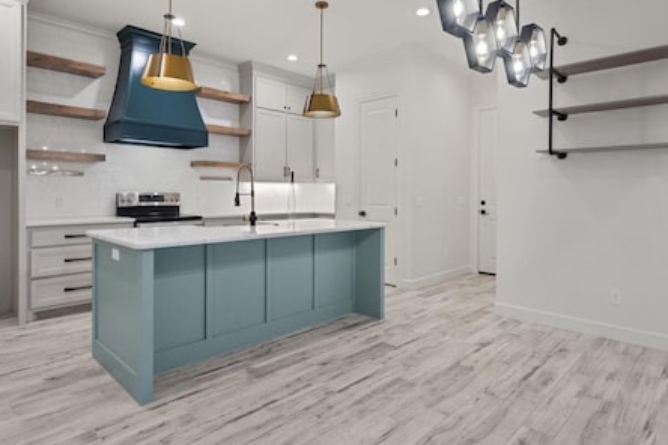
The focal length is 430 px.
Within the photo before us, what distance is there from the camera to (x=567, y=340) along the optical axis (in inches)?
145

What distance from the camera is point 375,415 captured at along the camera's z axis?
96.8 inches

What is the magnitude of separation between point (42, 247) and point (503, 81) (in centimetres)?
467

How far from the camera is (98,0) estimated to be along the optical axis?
4002 mm

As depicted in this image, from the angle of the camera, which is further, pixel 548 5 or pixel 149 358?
pixel 548 5

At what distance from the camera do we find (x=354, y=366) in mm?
3127

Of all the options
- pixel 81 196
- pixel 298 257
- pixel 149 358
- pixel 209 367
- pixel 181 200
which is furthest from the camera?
pixel 181 200

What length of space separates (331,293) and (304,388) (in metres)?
1.38

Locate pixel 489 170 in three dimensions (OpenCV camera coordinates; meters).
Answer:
(2.33, -0.79, 6.43)

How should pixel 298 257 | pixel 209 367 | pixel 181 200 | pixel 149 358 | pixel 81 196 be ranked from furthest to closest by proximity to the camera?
1. pixel 181 200
2. pixel 81 196
3. pixel 298 257
4. pixel 209 367
5. pixel 149 358

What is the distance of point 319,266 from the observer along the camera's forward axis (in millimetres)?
3963

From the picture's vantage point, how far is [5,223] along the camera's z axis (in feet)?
14.1

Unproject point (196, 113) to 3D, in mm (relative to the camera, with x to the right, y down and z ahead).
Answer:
(-1692, -1349, 5194)

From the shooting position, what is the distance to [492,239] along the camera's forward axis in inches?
252

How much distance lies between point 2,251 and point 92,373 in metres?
2.24

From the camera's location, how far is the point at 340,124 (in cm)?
609

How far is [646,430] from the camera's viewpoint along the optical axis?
7.66ft

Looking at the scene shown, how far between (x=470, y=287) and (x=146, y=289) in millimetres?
4151

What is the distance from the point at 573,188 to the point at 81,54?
5.19m

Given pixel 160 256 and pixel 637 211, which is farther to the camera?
pixel 637 211

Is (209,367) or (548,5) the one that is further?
(548,5)

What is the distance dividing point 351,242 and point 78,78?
3.48 m

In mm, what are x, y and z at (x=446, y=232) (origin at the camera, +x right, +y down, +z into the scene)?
(1543, 118, 5980)
